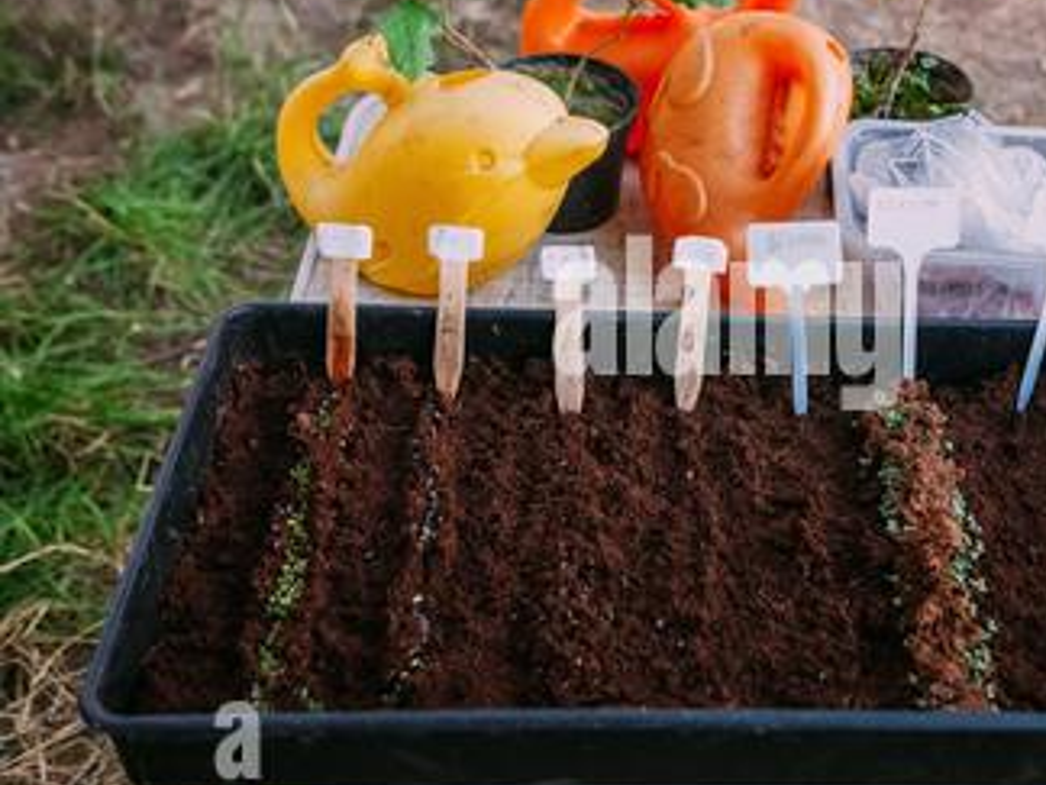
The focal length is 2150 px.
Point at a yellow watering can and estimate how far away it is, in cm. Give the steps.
Pixel: (434, 163)
Opposite edges: (279, 153), (598, 156)
Size in the image = √((598 − 279)² + (156 − 153)²) = 319 px
Real size ≈ 17.9 cm
Depth = focal length × real size / size in the image = 2150 × 17.9 / 319 = 120.6 cm
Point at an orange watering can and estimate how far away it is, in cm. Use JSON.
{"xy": [663, 14], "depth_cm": 134.3}
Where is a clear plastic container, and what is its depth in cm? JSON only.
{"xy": [1018, 269], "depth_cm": 121.5}
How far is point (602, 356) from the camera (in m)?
1.179
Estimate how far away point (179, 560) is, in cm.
107.5
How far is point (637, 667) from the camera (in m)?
1.039
